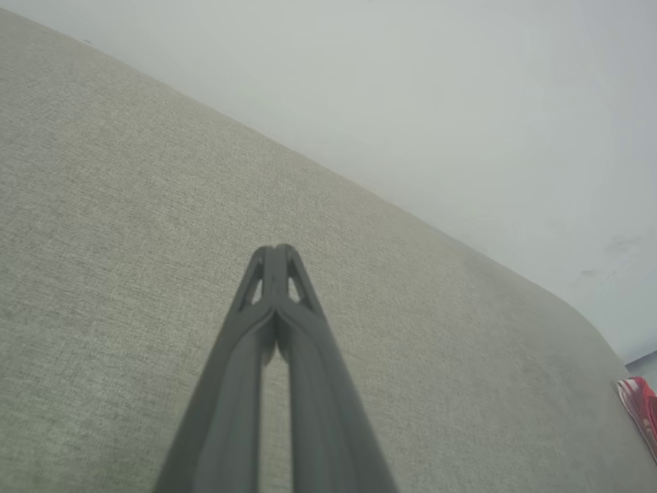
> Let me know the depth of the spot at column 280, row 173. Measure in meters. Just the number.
0.380
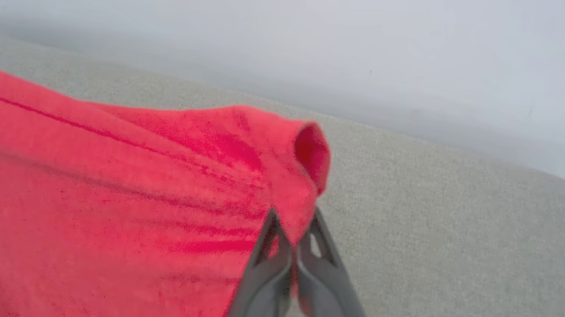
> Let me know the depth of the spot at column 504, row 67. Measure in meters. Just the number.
0.470
